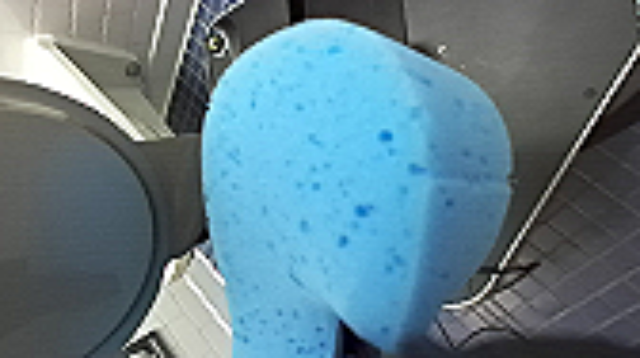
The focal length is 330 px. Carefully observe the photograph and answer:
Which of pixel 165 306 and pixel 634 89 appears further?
pixel 165 306

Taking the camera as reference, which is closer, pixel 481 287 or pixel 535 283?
pixel 481 287

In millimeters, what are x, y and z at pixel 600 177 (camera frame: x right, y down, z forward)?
(526, -9, 600)

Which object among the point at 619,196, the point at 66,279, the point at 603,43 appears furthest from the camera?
the point at 619,196

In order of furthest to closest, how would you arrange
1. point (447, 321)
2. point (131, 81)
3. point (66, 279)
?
point (131, 81) → point (447, 321) → point (66, 279)

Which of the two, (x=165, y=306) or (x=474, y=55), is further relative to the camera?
(x=165, y=306)

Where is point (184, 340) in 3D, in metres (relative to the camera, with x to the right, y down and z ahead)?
(-0.419, 0.529, 1.102)

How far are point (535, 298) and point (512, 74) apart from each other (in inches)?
21.54

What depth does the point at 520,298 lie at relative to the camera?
71.8 cm

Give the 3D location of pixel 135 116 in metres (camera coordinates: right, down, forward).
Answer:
(-0.536, -0.201, 1.013)

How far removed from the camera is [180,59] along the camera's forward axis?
3.757 feet

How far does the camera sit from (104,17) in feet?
3.253

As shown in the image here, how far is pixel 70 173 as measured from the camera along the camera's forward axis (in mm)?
134

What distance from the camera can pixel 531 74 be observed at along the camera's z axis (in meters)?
0.373

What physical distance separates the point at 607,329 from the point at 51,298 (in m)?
0.890

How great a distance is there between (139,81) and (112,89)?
3.76 inches

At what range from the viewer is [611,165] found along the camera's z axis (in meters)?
0.588

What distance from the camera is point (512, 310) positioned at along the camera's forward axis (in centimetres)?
73.3

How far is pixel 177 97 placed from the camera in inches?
47.31

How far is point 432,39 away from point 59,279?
0.452 metres

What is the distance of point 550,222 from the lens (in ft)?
2.163

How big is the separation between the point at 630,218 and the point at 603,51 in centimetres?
42.3
